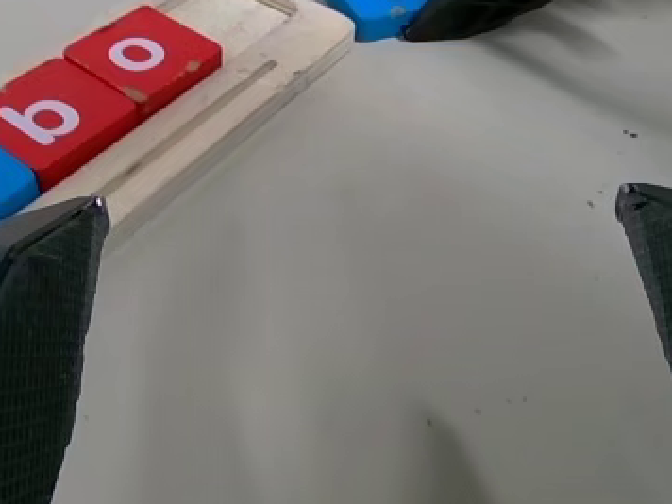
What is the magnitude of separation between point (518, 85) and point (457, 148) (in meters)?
0.04

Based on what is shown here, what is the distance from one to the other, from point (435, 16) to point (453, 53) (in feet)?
0.04

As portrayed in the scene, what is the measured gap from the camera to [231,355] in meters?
0.15

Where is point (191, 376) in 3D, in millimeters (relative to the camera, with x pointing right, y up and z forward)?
(-29, -24, 150)

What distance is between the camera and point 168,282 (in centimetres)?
16.5

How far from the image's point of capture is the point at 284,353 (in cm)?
15.6

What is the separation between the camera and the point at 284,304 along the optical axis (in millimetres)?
164

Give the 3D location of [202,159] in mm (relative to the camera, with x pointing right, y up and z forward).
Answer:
(-34, 24, 189)

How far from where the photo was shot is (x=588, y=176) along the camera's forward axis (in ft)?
0.66

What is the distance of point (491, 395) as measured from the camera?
155 millimetres

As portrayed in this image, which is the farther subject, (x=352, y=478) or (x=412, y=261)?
(x=412, y=261)

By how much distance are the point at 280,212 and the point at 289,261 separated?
16 millimetres

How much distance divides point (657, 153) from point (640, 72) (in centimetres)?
3.8

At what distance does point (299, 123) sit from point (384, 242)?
0.05 meters

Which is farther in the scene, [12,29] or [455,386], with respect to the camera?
[12,29]

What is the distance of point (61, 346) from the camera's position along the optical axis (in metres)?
0.09

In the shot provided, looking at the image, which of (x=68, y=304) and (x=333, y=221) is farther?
(x=333, y=221)

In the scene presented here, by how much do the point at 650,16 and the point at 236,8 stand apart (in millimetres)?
142

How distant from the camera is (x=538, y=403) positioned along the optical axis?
15.4 cm

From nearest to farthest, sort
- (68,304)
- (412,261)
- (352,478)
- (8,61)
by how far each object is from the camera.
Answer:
(68,304) → (352,478) → (412,261) → (8,61)

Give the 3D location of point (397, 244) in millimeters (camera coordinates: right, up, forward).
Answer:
(14, 2, 179)

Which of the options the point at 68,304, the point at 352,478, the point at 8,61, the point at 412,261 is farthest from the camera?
the point at 8,61

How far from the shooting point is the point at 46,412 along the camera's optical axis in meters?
0.08
